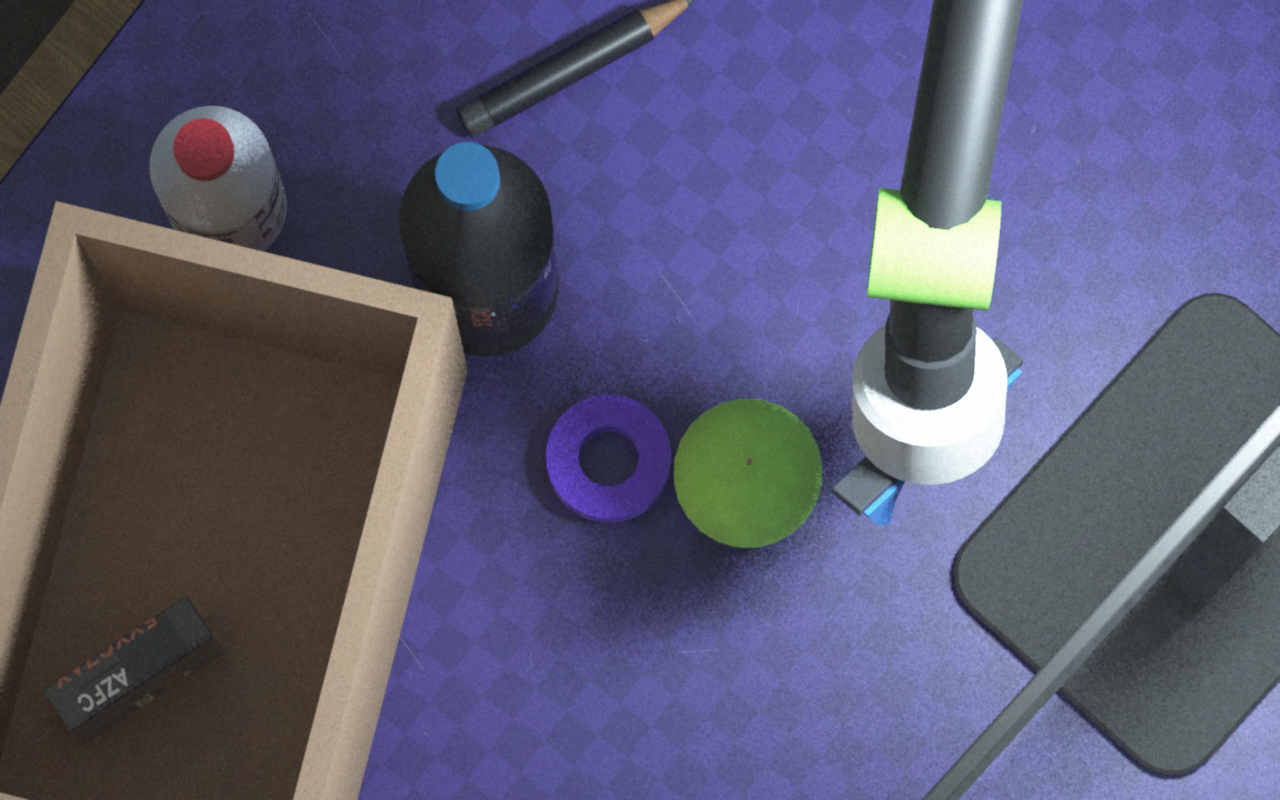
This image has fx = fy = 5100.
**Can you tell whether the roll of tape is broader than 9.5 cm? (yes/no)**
No.

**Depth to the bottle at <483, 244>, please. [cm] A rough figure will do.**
249 cm.

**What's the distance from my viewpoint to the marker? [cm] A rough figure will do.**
272 cm.

